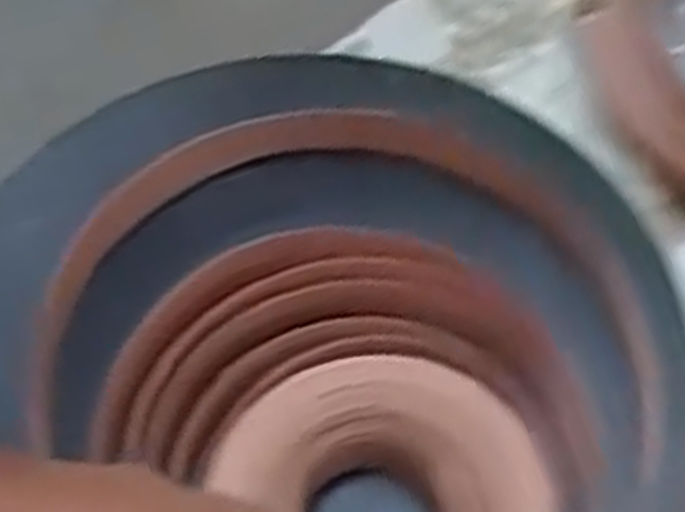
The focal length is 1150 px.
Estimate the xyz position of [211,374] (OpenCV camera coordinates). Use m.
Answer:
(-0.077, 0.069, 0.671)

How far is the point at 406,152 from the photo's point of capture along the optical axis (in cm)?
77.2

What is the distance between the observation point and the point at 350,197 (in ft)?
2.545

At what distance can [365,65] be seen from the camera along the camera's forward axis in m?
0.829

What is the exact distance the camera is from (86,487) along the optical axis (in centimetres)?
33.6

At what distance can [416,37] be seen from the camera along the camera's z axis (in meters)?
0.854

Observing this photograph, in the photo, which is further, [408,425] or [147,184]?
[147,184]

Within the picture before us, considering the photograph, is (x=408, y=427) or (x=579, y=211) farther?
(x=579, y=211)

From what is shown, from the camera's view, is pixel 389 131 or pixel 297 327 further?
pixel 389 131

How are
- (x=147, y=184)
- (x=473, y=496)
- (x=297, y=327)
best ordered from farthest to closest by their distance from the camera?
(x=147, y=184) > (x=297, y=327) > (x=473, y=496)

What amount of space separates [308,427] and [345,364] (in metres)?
0.044

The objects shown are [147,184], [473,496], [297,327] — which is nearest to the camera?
[473,496]

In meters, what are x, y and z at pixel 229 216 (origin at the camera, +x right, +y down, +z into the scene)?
(-0.075, -0.026, 0.772)

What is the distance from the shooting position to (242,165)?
2.565ft

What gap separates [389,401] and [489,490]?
76 mm

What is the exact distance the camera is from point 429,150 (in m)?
0.768

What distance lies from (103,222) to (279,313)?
15.1cm

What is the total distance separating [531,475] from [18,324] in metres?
0.371

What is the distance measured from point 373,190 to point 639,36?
0.671 feet

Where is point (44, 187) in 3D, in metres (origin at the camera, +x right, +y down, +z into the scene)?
(-0.200, -0.046, 0.775)

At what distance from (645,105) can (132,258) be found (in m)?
0.357

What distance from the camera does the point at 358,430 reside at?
642 millimetres

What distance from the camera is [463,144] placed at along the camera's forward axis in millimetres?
764
